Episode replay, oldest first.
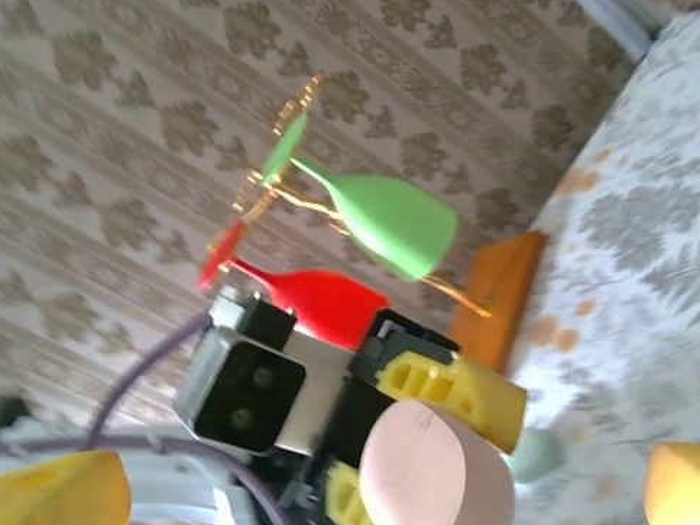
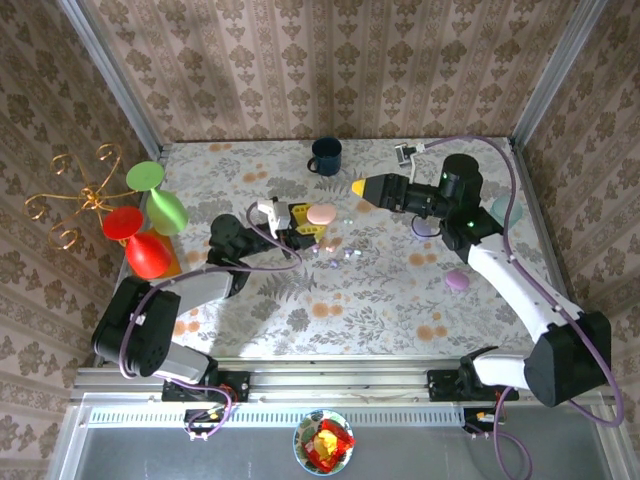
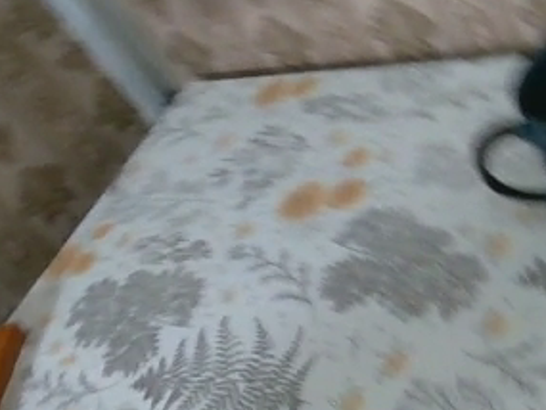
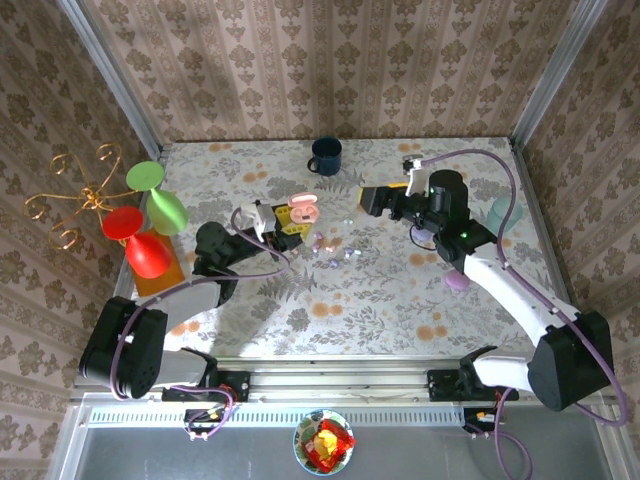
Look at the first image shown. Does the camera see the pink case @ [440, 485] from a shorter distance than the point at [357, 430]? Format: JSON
{"answer": true}
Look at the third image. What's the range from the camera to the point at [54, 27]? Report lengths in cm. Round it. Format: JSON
{"answer_cm": 83}
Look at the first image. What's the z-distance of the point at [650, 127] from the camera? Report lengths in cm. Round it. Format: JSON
{"answer_cm": 63}
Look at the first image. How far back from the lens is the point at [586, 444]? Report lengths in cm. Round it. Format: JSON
{"answer_cm": 48}
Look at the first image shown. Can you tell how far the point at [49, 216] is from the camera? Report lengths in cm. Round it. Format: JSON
{"answer_cm": 69}
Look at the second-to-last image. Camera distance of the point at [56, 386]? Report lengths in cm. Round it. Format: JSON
{"answer_cm": 60}
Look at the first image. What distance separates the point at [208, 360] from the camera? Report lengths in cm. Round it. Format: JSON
{"answer_cm": 23}
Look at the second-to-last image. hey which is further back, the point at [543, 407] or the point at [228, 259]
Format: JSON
{"answer": "point at [228, 259]"}
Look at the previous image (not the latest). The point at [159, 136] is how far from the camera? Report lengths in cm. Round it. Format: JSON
{"answer_cm": 81}
